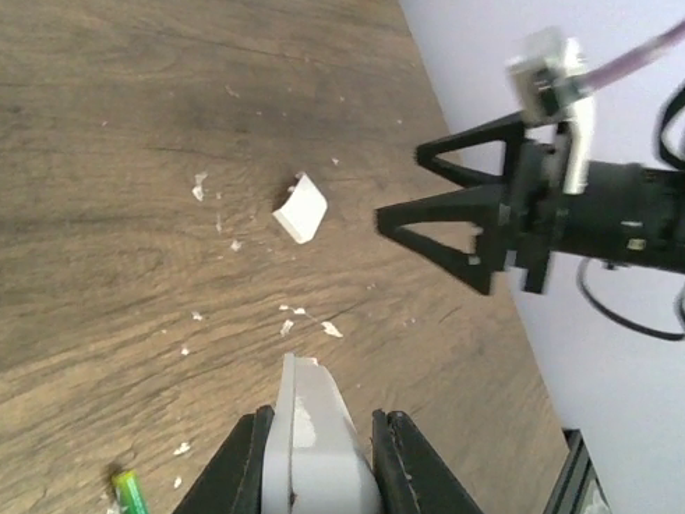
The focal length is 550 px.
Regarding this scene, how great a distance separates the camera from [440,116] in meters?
0.759

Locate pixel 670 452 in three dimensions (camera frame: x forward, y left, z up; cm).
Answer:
(74.6, -43.8, -26.1)

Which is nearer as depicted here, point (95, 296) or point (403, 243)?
point (95, 296)

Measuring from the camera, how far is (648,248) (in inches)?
11.80

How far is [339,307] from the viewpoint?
44.0 centimetres

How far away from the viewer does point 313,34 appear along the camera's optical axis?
54.8 cm

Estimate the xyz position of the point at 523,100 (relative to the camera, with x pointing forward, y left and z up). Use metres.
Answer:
(0.284, -0.094, 0.081)

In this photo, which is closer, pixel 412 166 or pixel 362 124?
pixel 362 124

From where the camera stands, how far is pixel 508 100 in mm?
774

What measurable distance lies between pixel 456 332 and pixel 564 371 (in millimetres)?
293

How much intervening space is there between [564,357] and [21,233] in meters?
0.730

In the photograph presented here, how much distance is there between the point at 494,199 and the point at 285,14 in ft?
1.083

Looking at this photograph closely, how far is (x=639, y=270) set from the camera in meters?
0.724

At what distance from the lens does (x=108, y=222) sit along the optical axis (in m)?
0.294

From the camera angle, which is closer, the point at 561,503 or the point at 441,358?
the point at 441,358

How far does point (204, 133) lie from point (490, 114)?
20.87 inches

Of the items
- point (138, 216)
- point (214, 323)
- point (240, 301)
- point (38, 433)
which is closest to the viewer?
point (38, 433)

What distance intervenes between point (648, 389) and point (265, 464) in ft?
2.645

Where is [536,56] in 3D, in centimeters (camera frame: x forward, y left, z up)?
(27.1, -9.6, 9.9)

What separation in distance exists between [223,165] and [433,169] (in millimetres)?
149

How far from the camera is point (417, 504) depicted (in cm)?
6.4

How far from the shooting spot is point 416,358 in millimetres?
509

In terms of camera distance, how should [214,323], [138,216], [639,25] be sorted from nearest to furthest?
1. [138,216]
2. [214,323]
3. [639,25]
